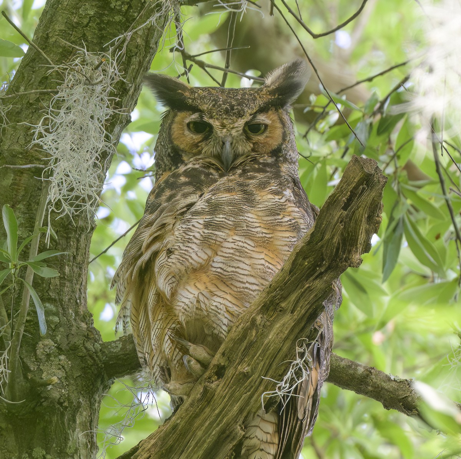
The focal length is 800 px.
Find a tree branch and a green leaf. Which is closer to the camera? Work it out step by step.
Tree branch: pixel (339, 376), depth: about 80.6 cm
Green leaf: pixel (392, 246), depth: about 96.1 cm
Depths: 80.6 < 96.1
Closer to the camera: tree branch
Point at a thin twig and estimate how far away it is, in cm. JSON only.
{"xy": [217, 67], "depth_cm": 92.7}
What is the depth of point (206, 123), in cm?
83.2
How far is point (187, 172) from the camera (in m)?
0.825
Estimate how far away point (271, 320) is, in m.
0.654
